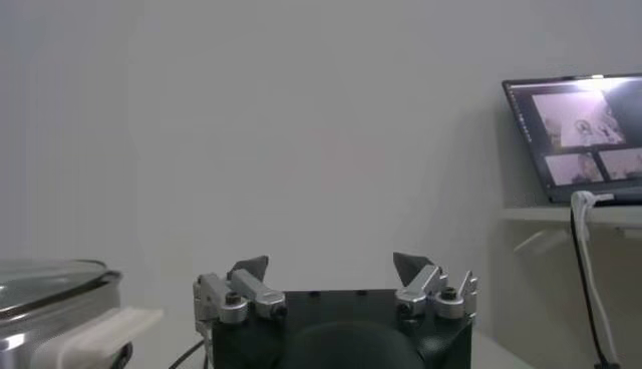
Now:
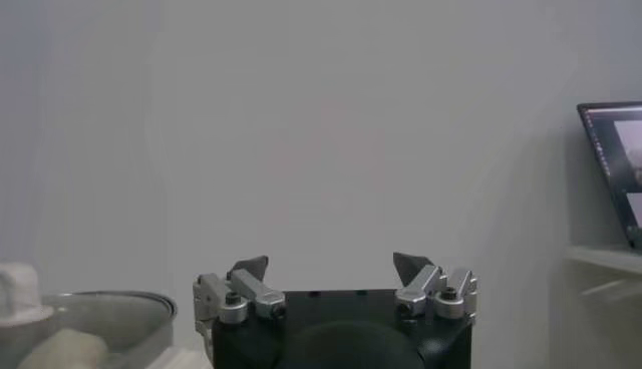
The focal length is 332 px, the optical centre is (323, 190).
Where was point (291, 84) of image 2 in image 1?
[235, 67]
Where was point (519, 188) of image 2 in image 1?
[456, 158]
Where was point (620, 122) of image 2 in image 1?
[536, 96]
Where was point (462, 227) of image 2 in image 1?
[407, 197]
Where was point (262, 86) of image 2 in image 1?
[206, 69]
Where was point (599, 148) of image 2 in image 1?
[521, 119]
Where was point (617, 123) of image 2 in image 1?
[534, 97]
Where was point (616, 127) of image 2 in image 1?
[534, 100]
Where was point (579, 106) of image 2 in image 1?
[503, 83]
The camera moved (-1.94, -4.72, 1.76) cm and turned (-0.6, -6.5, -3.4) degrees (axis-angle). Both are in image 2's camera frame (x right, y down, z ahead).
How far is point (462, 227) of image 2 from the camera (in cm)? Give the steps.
Match in image 1: (407, 197)
Lens distortion: small
Without the rotation = (407, 197) rotated by (0.6, 6.5, 3.4) degrees = (448, 200)
Shift in y = 200 − 227 = -27 px
Pixels from centre = 200 − 190 = 10 px
Depth = (focal length × move down − pixels from centre × move ahead) / shift = (332 × (-4.72) − 10 × 1.76) / (-27) = (-1567.04 − 17.6) / (-27) = -1584.64 / (-27) = 58.7 cm
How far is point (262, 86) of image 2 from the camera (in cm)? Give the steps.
Match in image 1: (206, 69)
Lens distortion: small
Without the rotation = (206, 69) rotated by (0.6, 6.5, 3.4) degrees = (254, 63)
Shift in y = 63 − 86 = -23 px
Pixels from centre = 63 − 190 = -127 px
Depth = (focal length × move down − pixels from centre × move ahead) / shift = (332 × (-4.72) − (-127) × 1.76) / (-23) = (-1567.04 − (-223.52)) / (-23) = -1343.52 / (-23) = 58.4 cm
